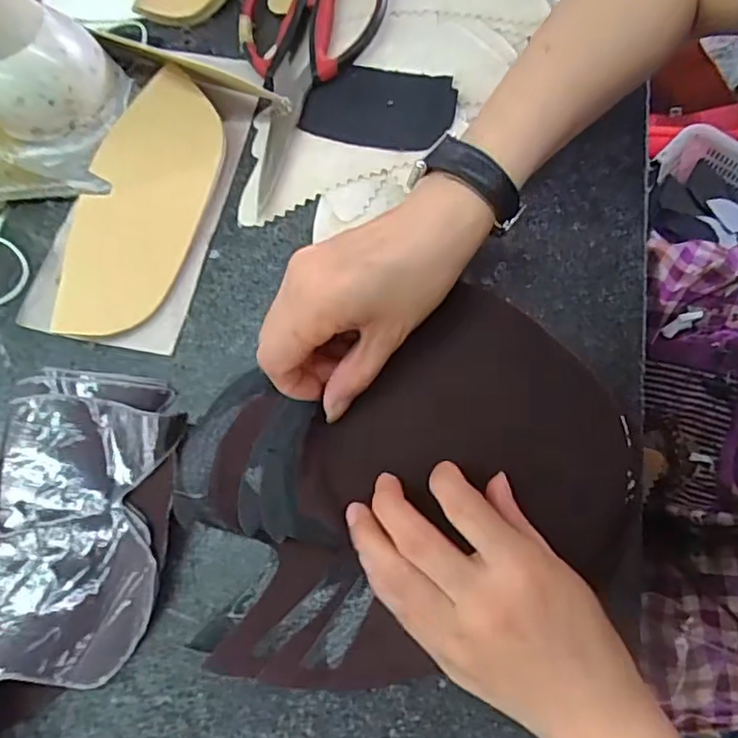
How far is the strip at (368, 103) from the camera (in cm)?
38.6
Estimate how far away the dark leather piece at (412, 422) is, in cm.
30.5
